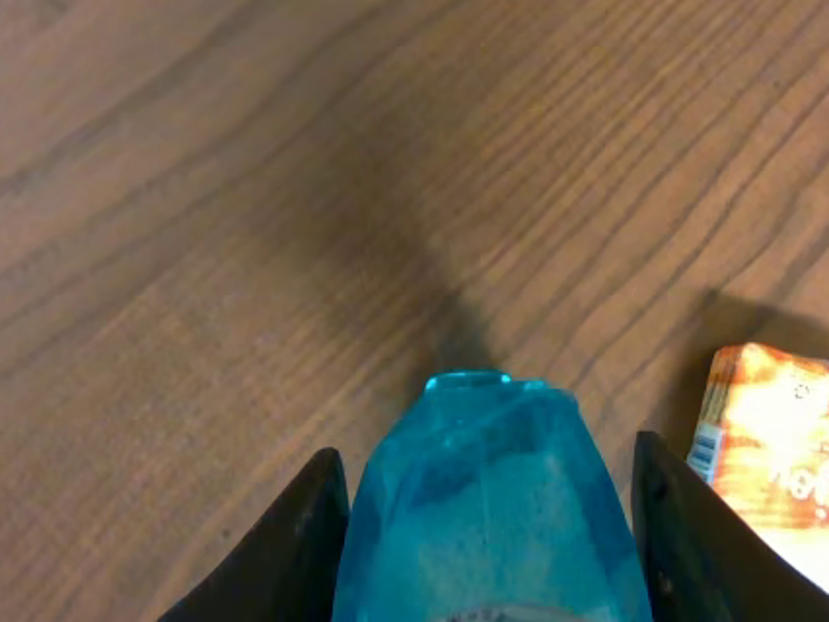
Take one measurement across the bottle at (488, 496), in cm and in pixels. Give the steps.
Real size ≈ 3.4 cm
Opposite edges: (357, 496), (615, 496)
Size in pixels = 615 − 357 = 258 px
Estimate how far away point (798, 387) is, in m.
0.185
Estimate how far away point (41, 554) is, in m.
0.192
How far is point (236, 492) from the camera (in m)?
0.197
